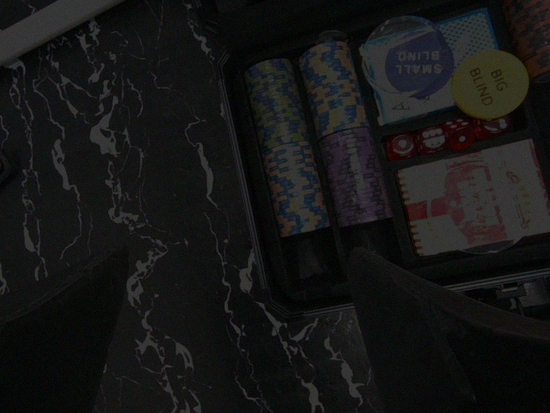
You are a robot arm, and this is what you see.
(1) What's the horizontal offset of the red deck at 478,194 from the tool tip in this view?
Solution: right by 6.5 inches
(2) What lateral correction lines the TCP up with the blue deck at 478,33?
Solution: right by 6.8 inches
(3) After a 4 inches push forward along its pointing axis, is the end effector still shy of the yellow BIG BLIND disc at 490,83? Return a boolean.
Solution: true
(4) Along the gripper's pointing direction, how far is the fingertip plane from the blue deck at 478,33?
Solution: 7.4 inches
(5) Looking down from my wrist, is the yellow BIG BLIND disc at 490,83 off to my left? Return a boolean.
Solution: false
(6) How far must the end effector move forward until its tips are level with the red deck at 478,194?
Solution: 3.6 inches
